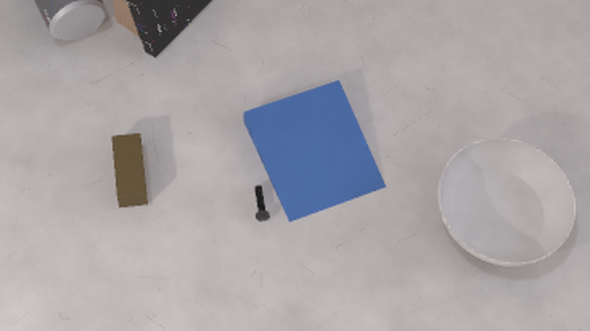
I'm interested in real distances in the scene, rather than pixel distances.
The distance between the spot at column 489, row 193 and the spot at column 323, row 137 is 18.2 cm.
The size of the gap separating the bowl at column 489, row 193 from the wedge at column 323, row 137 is 5.8 cm.
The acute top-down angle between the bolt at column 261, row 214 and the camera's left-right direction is 81°.
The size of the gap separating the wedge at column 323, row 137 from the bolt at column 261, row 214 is 1.2 cm.
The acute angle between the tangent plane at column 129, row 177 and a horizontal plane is 0°.
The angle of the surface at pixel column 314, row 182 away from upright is 81°.
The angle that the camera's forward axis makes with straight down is 26°.
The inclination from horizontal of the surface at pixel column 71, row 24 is 90°.
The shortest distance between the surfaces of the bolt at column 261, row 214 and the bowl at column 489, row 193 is 17.0 cm.
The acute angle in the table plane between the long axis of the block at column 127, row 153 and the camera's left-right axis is 81°.
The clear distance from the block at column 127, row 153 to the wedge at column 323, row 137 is 11.2 cm.
